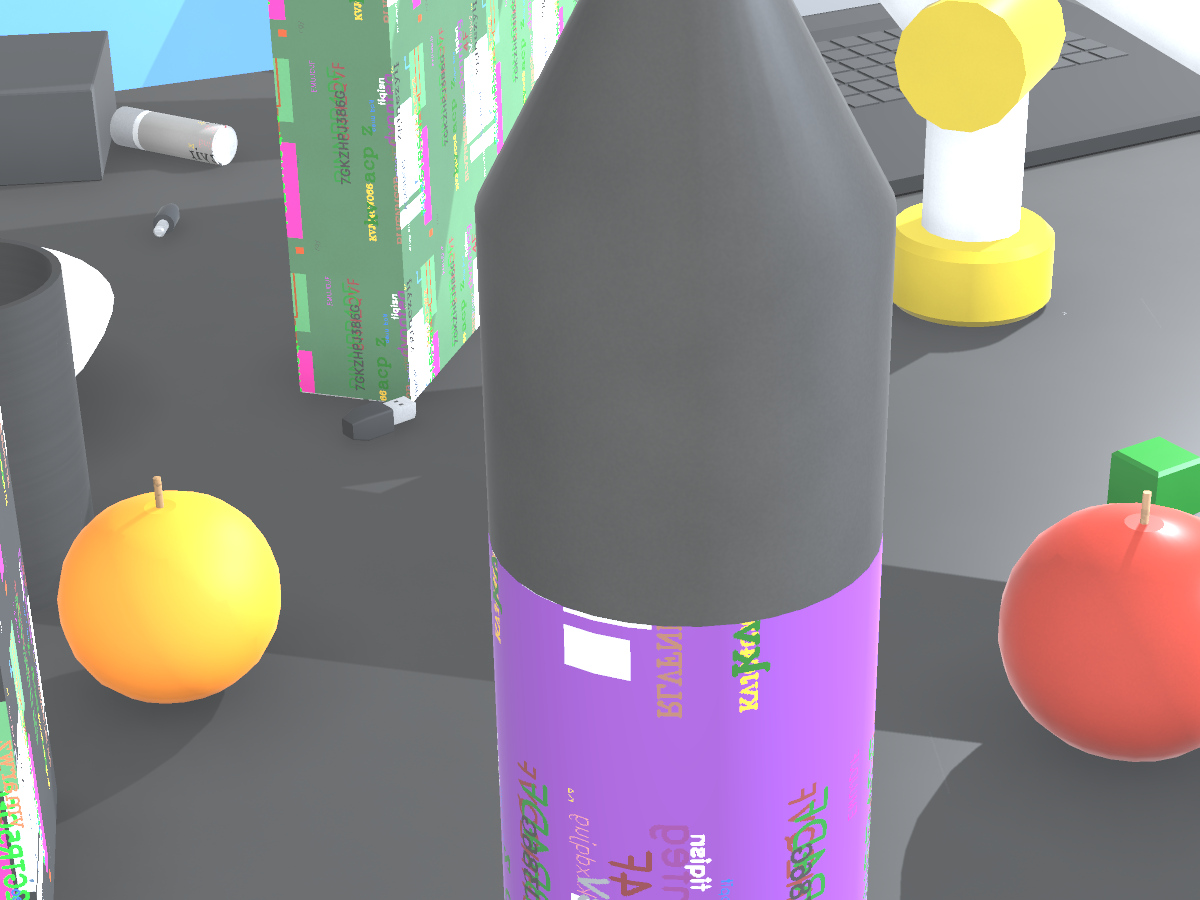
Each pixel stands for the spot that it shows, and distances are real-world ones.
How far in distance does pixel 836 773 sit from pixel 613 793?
0.05 meters

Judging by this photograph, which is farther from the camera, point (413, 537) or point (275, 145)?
point (275, 145)

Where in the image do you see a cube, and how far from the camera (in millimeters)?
[1156, 475], 818 millimeters

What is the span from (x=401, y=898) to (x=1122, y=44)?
0.85 meters

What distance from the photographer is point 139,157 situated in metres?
1.21

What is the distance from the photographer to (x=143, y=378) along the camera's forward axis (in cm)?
96.2

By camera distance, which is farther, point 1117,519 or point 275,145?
point 275,145

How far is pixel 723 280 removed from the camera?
0.44 metres

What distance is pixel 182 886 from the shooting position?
0.65 m

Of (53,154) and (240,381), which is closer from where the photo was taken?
(240,381)

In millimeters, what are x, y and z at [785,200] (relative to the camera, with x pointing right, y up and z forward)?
(36, 48, 444)

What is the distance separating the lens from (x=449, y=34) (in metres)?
0.93

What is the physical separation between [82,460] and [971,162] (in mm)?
403

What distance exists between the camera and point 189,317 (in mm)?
1019

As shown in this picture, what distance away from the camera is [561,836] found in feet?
1.68

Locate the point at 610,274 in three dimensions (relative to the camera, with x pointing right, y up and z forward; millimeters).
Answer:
(2, 34, 442)

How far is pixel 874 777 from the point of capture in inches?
27.29

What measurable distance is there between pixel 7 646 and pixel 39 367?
0.625 ft
